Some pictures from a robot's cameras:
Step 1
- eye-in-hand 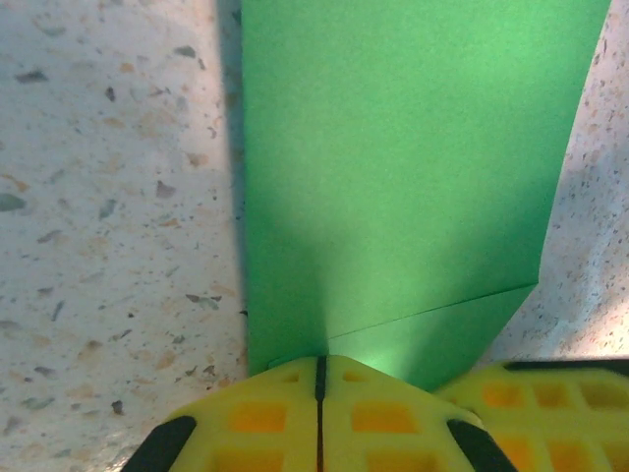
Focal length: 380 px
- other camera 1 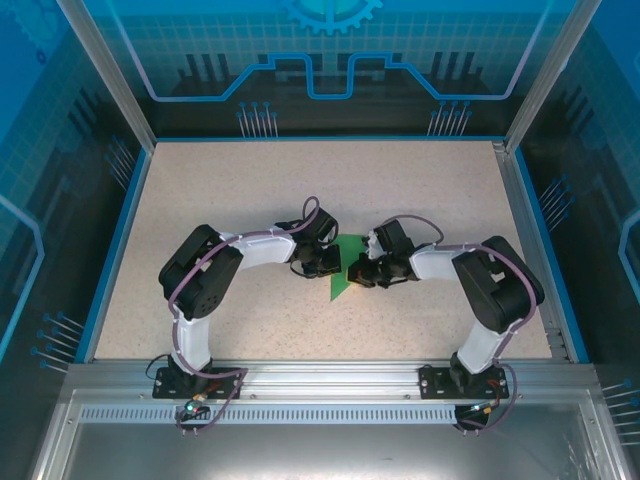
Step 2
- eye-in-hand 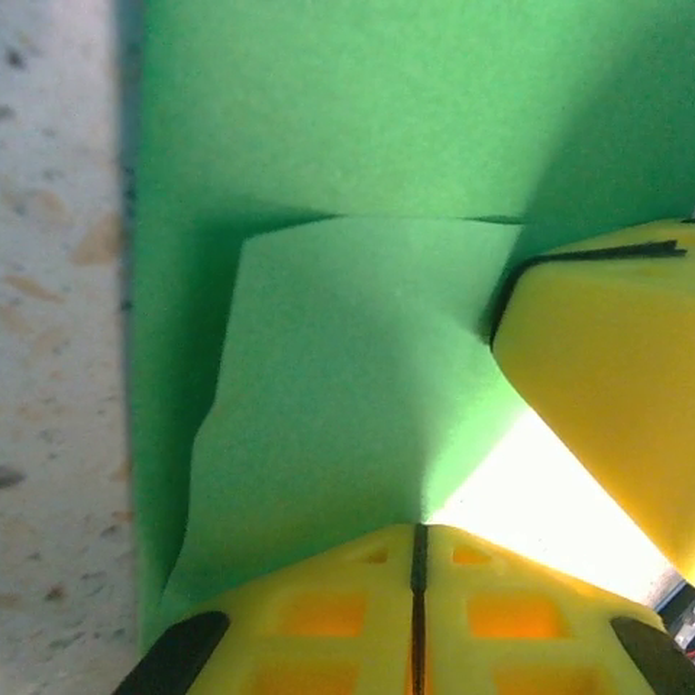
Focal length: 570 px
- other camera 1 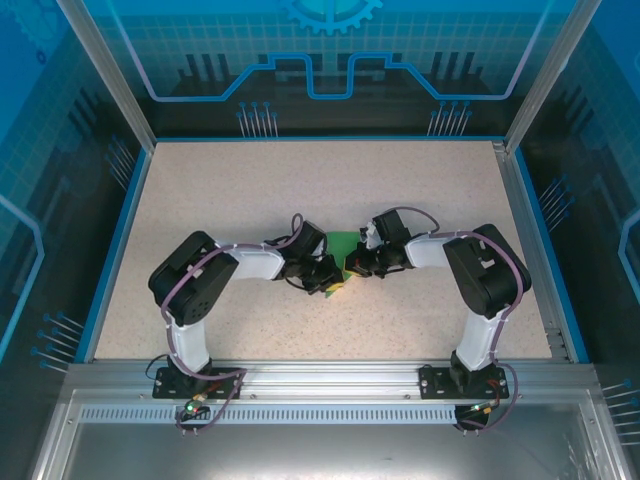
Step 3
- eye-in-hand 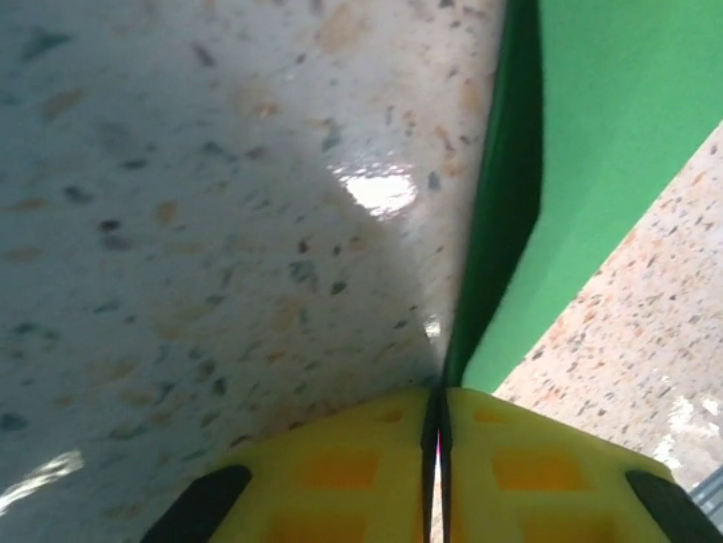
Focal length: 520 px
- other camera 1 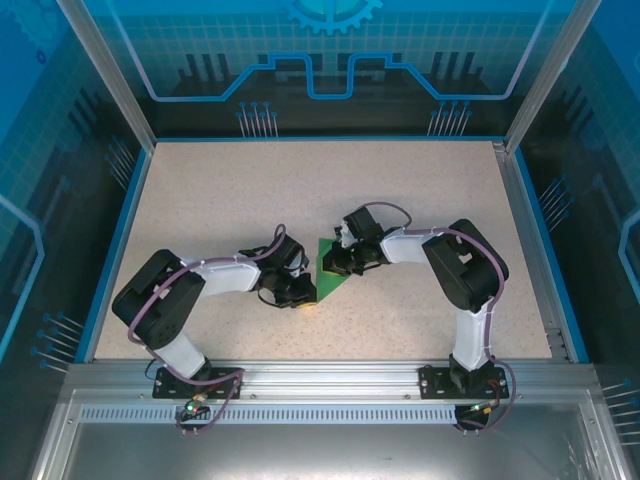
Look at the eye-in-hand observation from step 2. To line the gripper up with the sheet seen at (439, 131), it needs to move 2 millimeters right.
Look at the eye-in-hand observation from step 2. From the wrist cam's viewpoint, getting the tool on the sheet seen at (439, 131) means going up.
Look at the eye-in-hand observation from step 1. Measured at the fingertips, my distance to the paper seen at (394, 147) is 56 millimeters.
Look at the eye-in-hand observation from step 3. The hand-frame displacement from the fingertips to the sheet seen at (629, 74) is 31 millimeters right, 56 millimeters up and 18 millimeters forward.
